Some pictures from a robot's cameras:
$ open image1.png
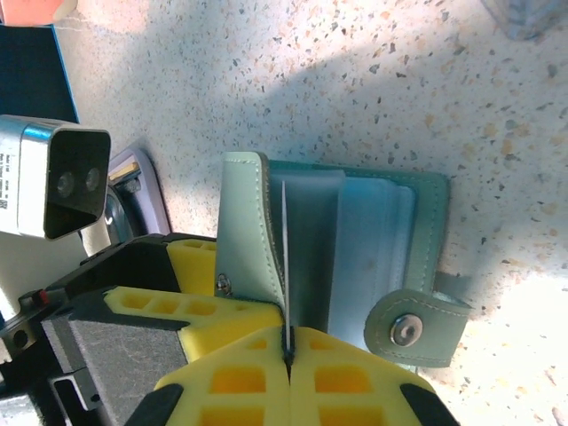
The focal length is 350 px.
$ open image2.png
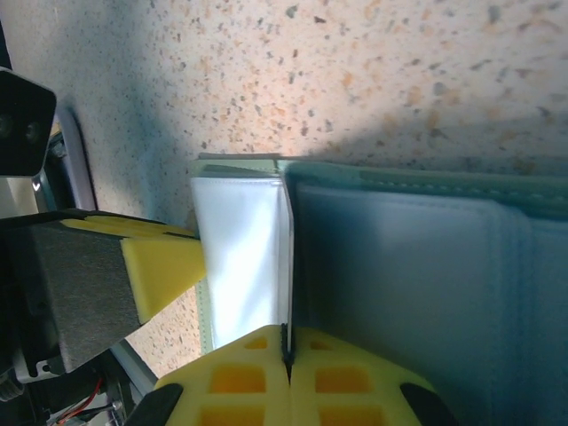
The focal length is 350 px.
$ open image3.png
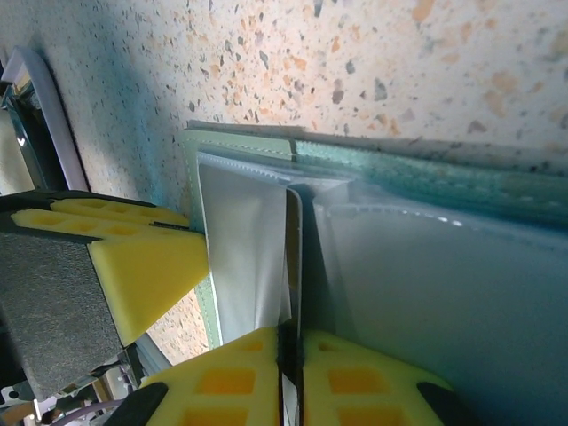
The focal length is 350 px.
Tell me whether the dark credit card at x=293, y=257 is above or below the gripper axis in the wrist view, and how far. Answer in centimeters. up 2.6
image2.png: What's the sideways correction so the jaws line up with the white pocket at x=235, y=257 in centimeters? left 2.2
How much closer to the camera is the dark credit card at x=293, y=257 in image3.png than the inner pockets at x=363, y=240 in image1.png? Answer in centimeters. 4.4
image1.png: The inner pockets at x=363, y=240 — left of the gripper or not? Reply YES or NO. NO.
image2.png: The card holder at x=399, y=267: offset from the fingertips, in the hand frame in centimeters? right 2.8, up 2.1, forward 0.7
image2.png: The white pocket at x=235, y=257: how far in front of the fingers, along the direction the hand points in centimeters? 5.2
